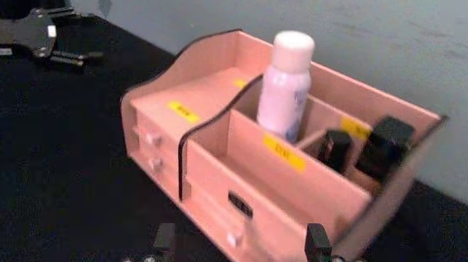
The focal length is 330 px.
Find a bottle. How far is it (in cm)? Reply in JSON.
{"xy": [287, 77], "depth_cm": 28.6}
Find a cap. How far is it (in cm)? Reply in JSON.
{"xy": [292, 51], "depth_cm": 27.3}
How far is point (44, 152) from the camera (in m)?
0.419
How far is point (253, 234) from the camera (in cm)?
28.5
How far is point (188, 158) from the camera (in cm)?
32.6
